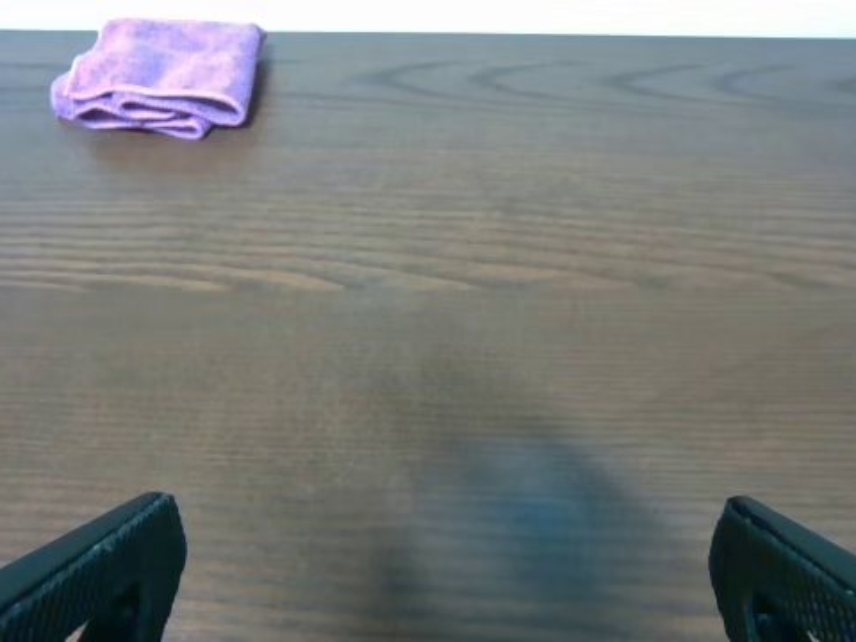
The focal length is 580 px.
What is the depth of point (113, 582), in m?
0.077
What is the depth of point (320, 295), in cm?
30.8
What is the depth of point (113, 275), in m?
0.315
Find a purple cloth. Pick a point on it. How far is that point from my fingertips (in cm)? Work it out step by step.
Where the fingertips would meet: pixel (438, 527), depth ~ 9.5 cm
Purple cloth: pixel (159, 79), depth ~ 40.2 cm
Ahead = object depth - fingertip depth = 40.2 - 9.5 = 30.7 cm
Right of the fingertips ~ -19.8 cm
Down from the fingertips ~ -20.4 cm
Straight-line distance = sqrt(ahead**2 + right**2 + down**2) = sqrt(30.7**2 + (-19.8)**2 + (-20.4)**2) = 41.8 cm
